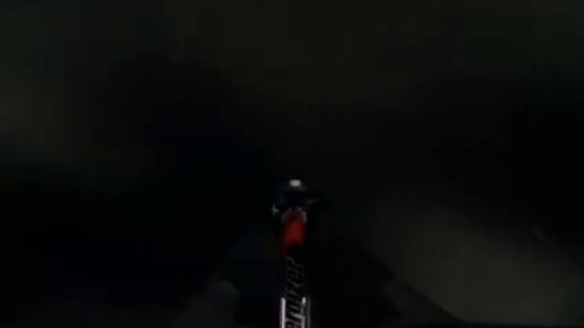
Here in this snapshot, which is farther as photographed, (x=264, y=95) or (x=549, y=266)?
(x=549, y=266)

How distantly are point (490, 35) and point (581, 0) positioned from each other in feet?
0.09

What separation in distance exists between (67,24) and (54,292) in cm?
6.2

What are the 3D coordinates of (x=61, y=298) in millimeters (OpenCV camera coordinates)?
(-55, 32, 103)

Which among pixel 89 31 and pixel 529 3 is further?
pixel 529 3

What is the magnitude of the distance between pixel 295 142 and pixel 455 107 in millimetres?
43

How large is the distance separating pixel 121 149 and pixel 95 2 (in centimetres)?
3.3

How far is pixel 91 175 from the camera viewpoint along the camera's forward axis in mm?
100

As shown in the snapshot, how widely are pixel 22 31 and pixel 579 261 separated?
159 mm

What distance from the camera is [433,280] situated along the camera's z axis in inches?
5.02

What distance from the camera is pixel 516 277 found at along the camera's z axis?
13.4 centimetres

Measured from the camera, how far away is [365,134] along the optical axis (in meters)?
0.12

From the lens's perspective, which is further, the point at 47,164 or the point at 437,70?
the point at 437,70

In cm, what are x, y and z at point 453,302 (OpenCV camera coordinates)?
(4.4, 3.8, 13.0)

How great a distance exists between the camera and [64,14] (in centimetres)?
9.4

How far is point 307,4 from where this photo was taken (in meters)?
0.11

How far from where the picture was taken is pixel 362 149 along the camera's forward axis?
116 millimetres

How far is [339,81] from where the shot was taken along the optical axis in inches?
4.42

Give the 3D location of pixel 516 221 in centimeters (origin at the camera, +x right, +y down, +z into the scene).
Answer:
(6.1, 1.6, 13.2)

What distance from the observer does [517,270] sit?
0.441 ft

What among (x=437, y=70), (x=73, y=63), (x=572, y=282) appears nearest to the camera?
(x=73, y=63)

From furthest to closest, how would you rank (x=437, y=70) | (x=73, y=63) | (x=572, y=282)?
(x=572, y=282) > (x=437, y=70) > (x=73, y=63)

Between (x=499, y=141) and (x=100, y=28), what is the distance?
105 millimetres
